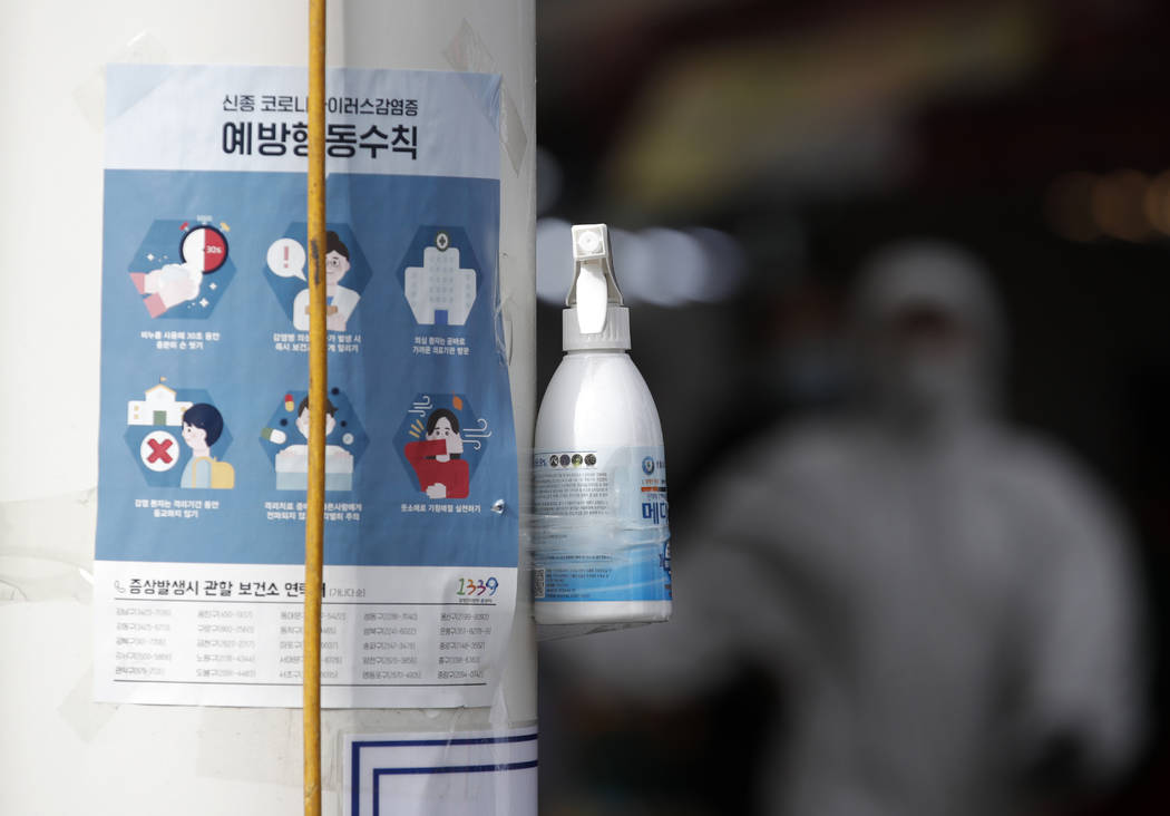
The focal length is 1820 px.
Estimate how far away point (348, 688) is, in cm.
84.2
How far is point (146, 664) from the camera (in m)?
0.835
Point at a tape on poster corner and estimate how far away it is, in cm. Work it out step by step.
Position in the image: (485, 64)
Edges: (459, 27), (523, 161)
Size in the image = sqrt((523 - 459)**2 + (161 - 27)**2) = 148 px
Real size ~ 7.2 cm
Distance from the camera = focal length * real size / size in the image = 1820 * 7.2 / 148 = 88.5 cm
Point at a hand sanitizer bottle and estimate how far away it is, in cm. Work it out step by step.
Position in the image: (600, 463)
Edges: (592, 224), (603, 621)
Size in the image = sqrt((603 - 592)**2 + (621 - 224)**2) = 397 px
Real size ~ 19.1 cm
Distance from the camera = focal length * real size / size in the image = 1820 * 19.1 / 397 = 87.6 cm
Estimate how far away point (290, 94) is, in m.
0.858
